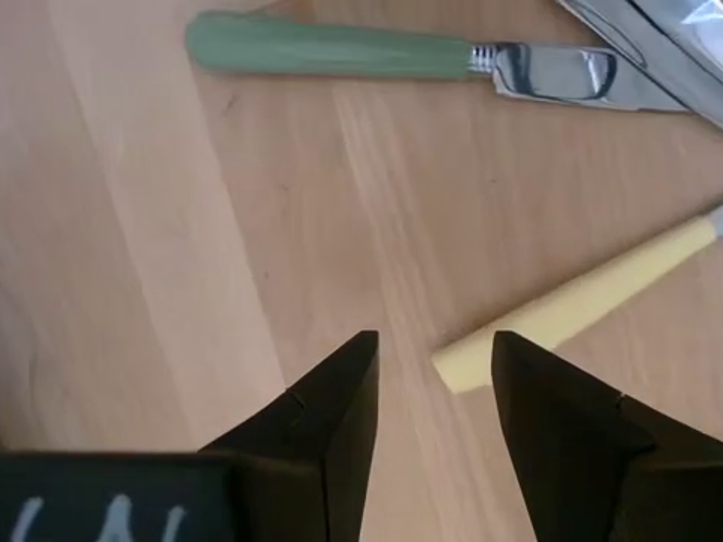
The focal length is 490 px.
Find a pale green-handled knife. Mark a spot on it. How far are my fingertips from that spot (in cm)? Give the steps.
Where the fingertips would meet: pixel (439, 361), depth ≈ 11.0 cm
Pale green-handled knife: pixel (237, 42), depth ≈ 17.0 cm
Forward = object depth - fingertip depth = 17.0 - 11.0 = 6.0 cm
Right of the fingertips ≈ -6.5 cm
Down from the fingertips ≈ -10.1 cm
Total distance = sqrt(forward^2 + right^2 + down^2) = sqrt(6.0^2 + (-6.5)^2 + (-10.1)^2) = 13.4 cm
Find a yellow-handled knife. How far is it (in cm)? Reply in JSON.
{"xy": [559, 315], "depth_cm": 17.8}
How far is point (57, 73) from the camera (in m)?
0.177
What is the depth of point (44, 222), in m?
0.188
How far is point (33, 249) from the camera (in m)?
0.191
